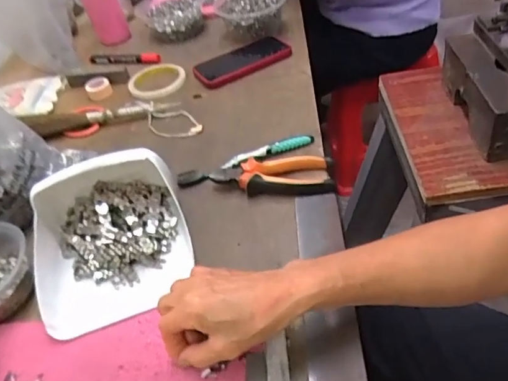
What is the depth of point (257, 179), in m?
0.55
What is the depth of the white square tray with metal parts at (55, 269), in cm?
47.6
